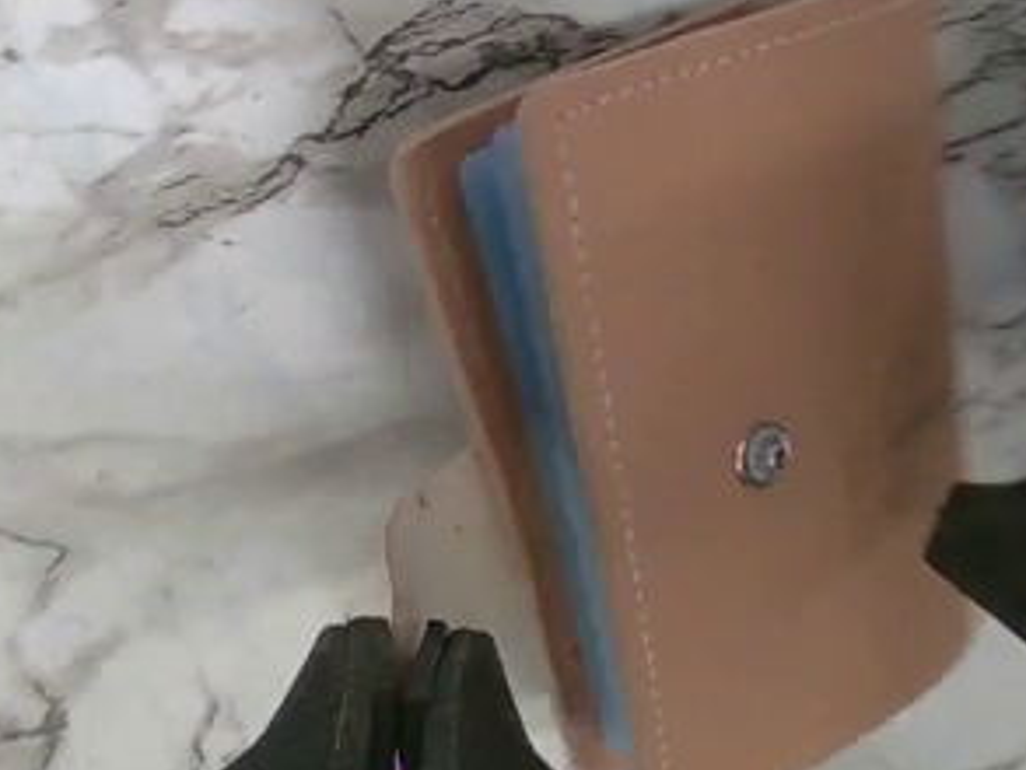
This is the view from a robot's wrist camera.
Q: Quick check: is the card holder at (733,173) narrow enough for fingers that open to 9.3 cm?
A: Yes.
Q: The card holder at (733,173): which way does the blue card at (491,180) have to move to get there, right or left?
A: right
